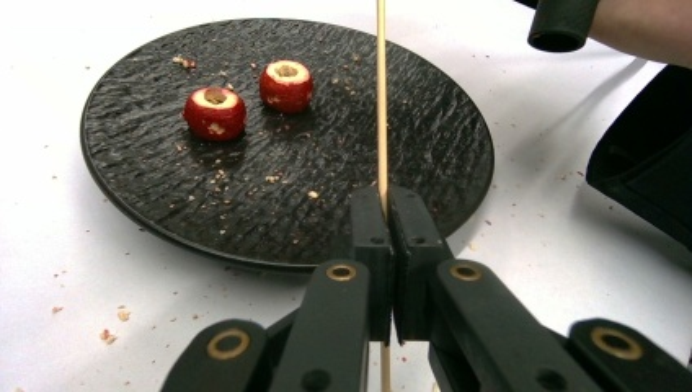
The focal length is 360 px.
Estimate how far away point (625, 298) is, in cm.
16.5
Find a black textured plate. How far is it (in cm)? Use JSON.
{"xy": [214, 195], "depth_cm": 15.0}
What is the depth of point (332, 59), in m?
0.248
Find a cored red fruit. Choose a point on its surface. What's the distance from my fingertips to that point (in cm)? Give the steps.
Where the fingertips would meet: at (376, 219), depth ≈ 11.4 cm
Cored red fruit: at (214, 111), depth ≈ 16.9 cm
Forward = object depth − fingertip depth = 16.9 − 11.4 = 5.5 cm
Right of the fingertips ≈ -7.3 cm
Down from the fingertips ≈ -4.8 cm
Total distance = √(forward² + right² + down²) = √(5.5² + (-7.3)² + (-4.8)²) = 10.3 cm
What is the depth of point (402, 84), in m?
0.237
